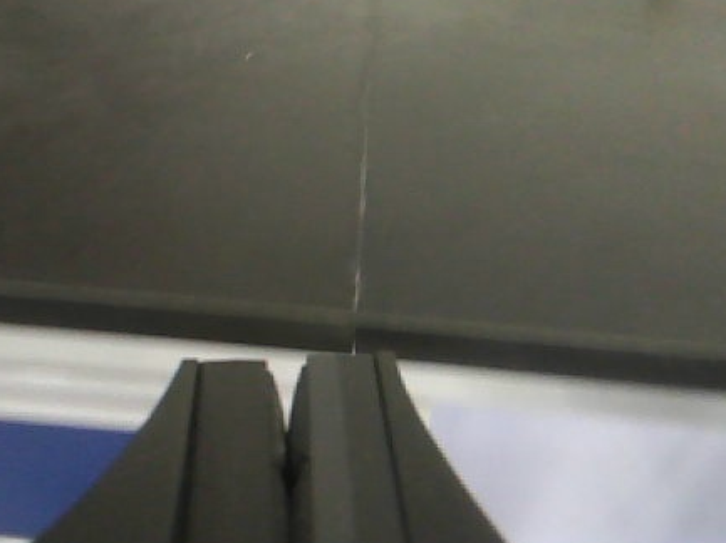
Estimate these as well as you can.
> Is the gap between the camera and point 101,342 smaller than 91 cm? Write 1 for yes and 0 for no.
1
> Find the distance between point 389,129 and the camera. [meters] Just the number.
0.529
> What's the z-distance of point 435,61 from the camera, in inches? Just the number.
24.7
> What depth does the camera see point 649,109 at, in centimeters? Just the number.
58.2
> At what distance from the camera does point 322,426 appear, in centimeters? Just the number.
9.9
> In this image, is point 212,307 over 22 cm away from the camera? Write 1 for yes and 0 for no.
1
